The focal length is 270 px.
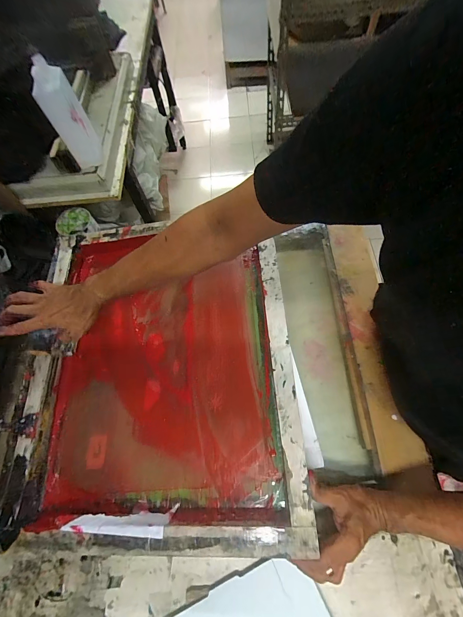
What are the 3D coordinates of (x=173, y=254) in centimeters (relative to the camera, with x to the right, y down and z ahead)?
(-8.2, -7.6, 38.5)

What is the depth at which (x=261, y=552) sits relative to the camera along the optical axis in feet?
1.12

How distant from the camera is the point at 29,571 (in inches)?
16.02

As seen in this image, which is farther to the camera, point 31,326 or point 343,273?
point 343,273

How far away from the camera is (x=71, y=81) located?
86.6 cm

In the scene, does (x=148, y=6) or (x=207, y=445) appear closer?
(x=207, y=445)

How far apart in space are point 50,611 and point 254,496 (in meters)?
0.33

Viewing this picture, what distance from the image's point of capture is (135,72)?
96.1 cm

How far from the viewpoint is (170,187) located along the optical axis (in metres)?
1.75

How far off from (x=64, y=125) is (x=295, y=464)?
2.827 feet

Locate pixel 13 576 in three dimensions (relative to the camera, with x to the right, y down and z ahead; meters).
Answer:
(-0.323, 0.397, 0.405)

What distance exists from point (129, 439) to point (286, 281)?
425mm

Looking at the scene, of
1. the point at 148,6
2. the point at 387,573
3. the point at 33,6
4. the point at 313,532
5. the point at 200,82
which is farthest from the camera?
the point at 200,82

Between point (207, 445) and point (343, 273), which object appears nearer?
point (207, 445)

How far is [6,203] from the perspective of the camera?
74.2 cm

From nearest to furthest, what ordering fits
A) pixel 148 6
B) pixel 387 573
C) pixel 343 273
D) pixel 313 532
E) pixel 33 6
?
pixel 313 532 → pixel 387 573 → pixel 343 273 → pixel 33 6 → pixel 148 6

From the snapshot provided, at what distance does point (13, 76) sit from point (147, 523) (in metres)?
0.85

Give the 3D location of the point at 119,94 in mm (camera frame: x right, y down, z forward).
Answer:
(-365, -696, 891)

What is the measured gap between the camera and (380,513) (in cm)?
36.4

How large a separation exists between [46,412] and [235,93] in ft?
7.86

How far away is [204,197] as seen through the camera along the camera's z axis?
1.91 m

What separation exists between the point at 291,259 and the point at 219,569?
567 millimetres

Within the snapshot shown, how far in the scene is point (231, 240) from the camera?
13.52 inches
